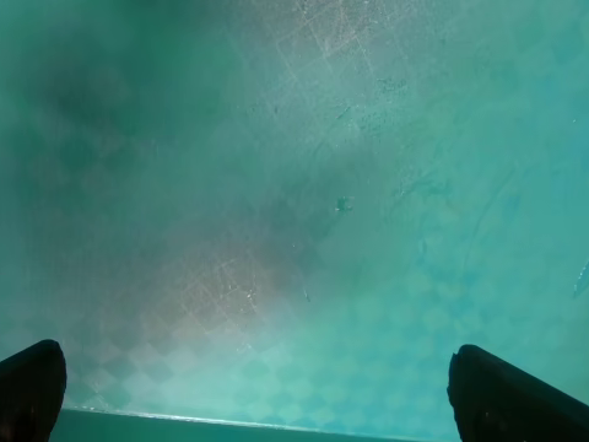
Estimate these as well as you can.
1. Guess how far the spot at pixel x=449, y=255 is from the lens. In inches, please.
I'd estimate 7.5 inches.
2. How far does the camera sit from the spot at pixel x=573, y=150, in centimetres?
Close to 18.2 centimetres.
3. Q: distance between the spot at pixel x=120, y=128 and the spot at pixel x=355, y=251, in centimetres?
Looks like 11.0 centimetres.
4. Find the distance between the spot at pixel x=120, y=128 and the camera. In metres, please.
Looks like 0.143 metres.
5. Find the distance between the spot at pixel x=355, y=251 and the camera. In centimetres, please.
Maybe 18.1 centimetres.
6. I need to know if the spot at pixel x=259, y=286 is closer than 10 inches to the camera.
yes
